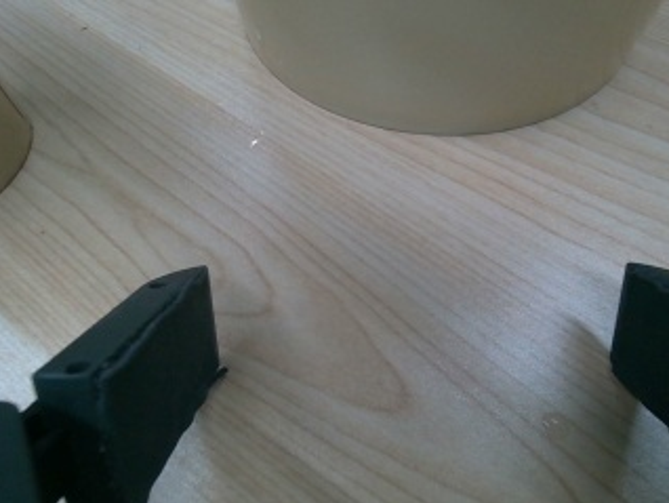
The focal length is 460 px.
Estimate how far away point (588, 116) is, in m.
0.132
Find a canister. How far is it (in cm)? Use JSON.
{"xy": [444, 53], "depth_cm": 10.4}
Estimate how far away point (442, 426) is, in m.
0.092
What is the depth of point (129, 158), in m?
0.125
